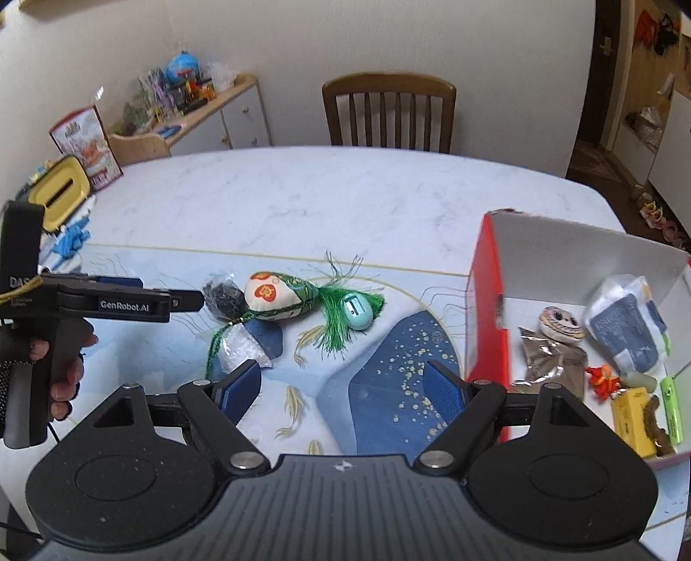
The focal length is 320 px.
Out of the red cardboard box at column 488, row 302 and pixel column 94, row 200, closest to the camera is the red cardboard box at column 488, row 302.
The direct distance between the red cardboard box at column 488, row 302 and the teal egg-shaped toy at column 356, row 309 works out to 13.3 centimetres.
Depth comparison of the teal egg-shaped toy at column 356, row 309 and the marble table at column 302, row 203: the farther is the marble table.
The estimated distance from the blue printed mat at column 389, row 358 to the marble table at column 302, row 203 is 28.4 centimetres.
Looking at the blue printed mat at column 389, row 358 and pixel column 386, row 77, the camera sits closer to the blue printed mat at column 389, row 358.
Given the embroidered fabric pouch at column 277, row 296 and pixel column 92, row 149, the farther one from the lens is pixel column 92, row 149.
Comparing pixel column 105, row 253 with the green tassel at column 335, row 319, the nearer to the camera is the green tassel at column 335, row 319.
